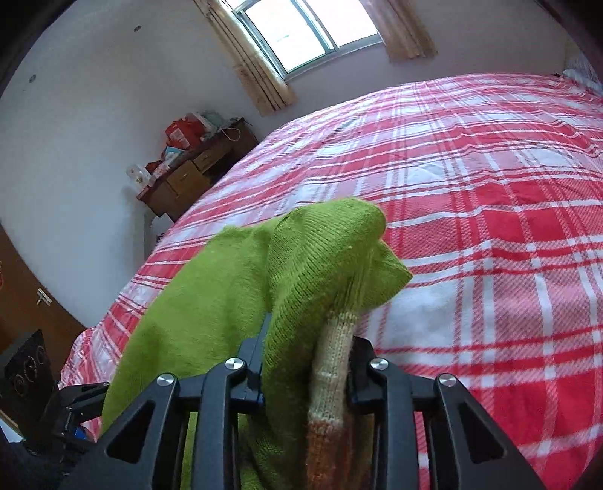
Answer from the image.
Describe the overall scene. A black two-jaw gripper is holding a green knit item in front of a bed with a red and white plaid cover. Behind it are a window with beige curtains, pale walls and a wooden desk with things piled on top. Part of a brown door shows at the left edge.
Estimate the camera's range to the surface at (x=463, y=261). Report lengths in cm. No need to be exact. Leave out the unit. 12
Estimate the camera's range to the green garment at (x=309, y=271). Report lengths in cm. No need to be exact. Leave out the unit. 9
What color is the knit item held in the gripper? Mostly green.
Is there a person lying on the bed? No, nobody's on it.
